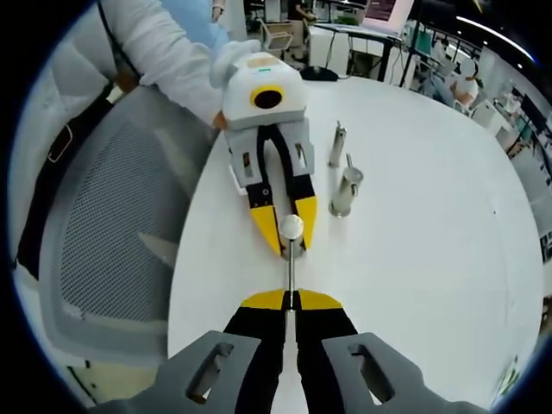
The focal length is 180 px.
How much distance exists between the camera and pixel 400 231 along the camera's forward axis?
0.640 ft

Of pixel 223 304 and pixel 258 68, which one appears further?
pixel 223 304

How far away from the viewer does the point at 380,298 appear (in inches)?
6.27

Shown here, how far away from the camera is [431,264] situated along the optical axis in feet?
0.558

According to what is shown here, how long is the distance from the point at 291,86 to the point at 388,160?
0.209 meters

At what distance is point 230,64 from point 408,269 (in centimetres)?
27.6

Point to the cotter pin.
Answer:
(290, 272)

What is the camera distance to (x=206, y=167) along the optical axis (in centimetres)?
25.2

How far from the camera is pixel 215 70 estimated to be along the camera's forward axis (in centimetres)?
11.1

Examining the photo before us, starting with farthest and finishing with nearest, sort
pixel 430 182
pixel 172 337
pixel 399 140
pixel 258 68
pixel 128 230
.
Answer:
pixel 399 140 → pixel 430 182 → pixel 128 230 → pixel 172 337 → pixel 258 68

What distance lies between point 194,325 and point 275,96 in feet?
0.764

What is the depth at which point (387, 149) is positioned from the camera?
263 millimetres

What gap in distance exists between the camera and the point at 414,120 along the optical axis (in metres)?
0.320

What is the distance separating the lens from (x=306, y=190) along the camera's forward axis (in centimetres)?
16.7

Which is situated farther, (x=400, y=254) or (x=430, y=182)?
(x=430, y=182)

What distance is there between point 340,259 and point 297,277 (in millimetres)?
49

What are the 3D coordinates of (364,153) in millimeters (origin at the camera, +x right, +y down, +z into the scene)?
(124, -88, 258)

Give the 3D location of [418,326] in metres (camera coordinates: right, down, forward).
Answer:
(0.155, 0.134, 0.136)
